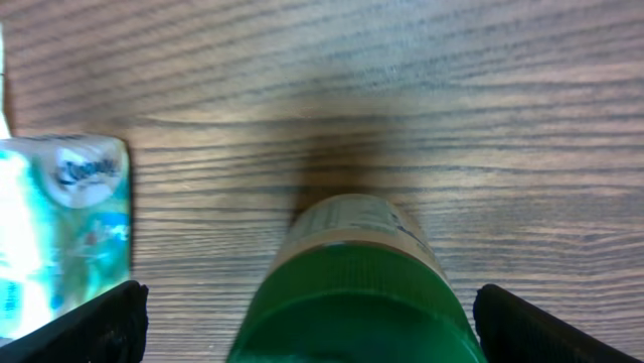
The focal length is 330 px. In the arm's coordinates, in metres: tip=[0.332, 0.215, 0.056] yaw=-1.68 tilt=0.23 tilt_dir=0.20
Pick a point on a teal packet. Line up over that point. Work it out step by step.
Teal packet: pixel (63, 171)
Spot straight below the gripper: (328, 227)
Offset right in the picture ≈ -0.097 m
Offset up in the picture ≈ 0.031 m
Picture right, in the arm's axes = (cos(yaw), sin(yaw)) = (cos(-1.68), sin(-1.68)) = (-0.109, -0.994)
Picture up, in the arm's axes = (-sin(yaw), cos(yaw)) = (0.994, -0.109)
Move = offset right · picture right + offset up · picture up = -0.097 · (-0.109, -0.994) + 0.031 · (0.994, -0.109) = (0.041, 0.093) m
New position = tip + move = (0.332, 0.215) + (0.041, 0.093) = (0.373, 0.308) m
Length of the move = √(0.041² + 0.093²) = 0.102 m
Lined up before moving (within 0.02 m)? 0.102 ≥ 0.02, so no
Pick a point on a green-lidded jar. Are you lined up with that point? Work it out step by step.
Green-lidded jar: pixel (356, 303)
Spot straight below the gripper: (328, 227)
Offset right in the picture ≈ 0.011 m
Offset up in the picture ≈ 0.014 m (as if seen from straight overhead; perspective puts the point's pixel below the landing spot)
Picture right, in the arm's axes = (cos(yaw), sin(yaw)) = (cos(-1.68), sin(-1.68)) = (-0.109, -0.994)
Picture up, in the arm's axes = (-sin(yaw), cos(yaw)) = (0.994, -0.109)
Move = offset right · picture right + offset up · picture up = 0.011 · (-0.109, -0.994) + 0.014 · (0.994, -0.109) = (0.013, -0.012) m
New position = tip + move = (0.332, 0.215) + (0.013, -0.012) = (0.345, 0.203) m
Length of the move = √(0.013² + (-0.012)²) = 0.018 m
Lined up (within 0.02 m)? 0.018 < 0.02, so yes
